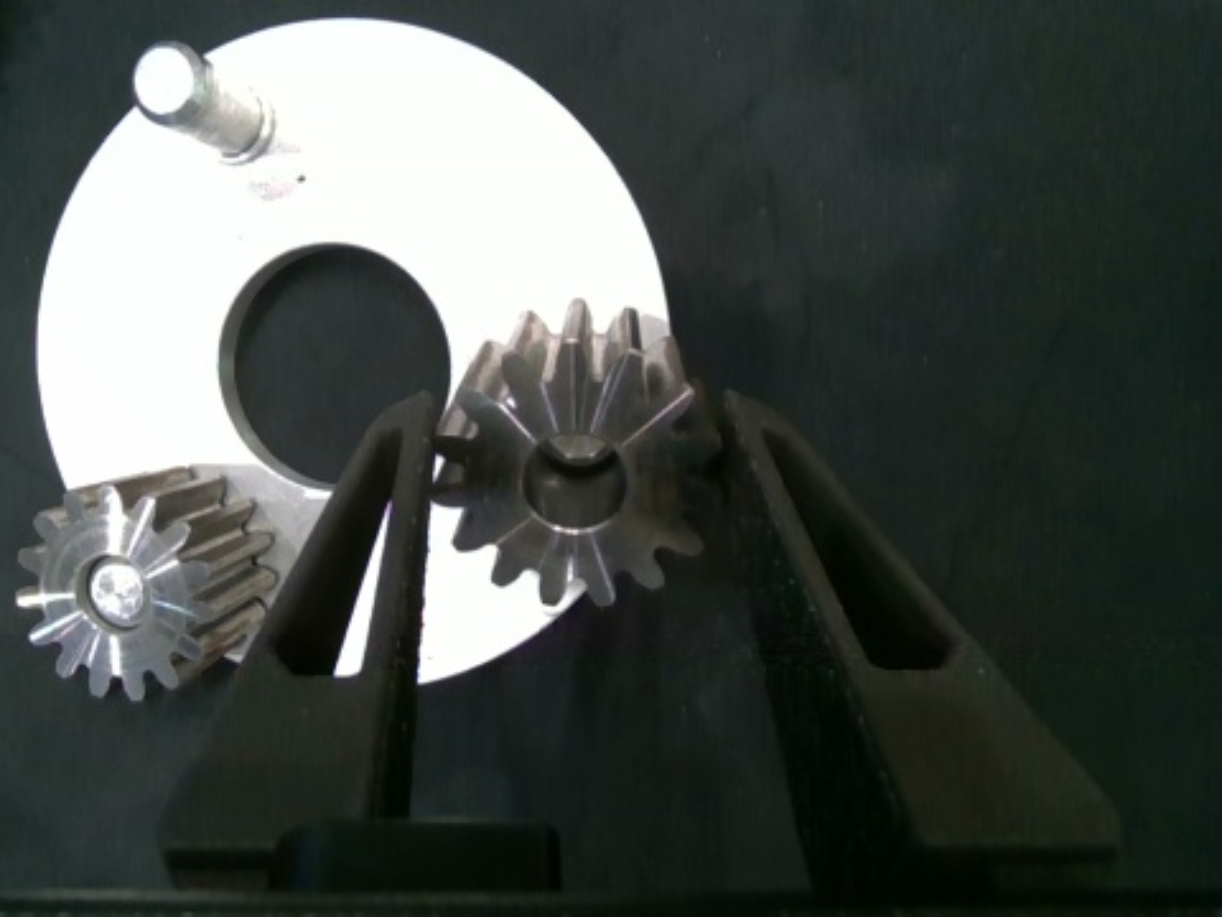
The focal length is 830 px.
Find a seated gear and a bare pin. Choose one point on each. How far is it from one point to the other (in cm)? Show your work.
Seated gear: at (141, 587), depth ≈ 15.5 cm
Bare pin: at (182, 92), depth ≈ 14.1 cm
Gap across the image ≈ 8.8 cm
Depth gap = 15.5 − 14.1 = 1.4 cm
Total distance = √(gap across the image² + depth gap²) = √(8.8² + 1.4²) = 8.9 cm
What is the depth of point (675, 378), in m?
0.12
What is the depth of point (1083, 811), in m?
0.07
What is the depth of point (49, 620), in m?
0.16
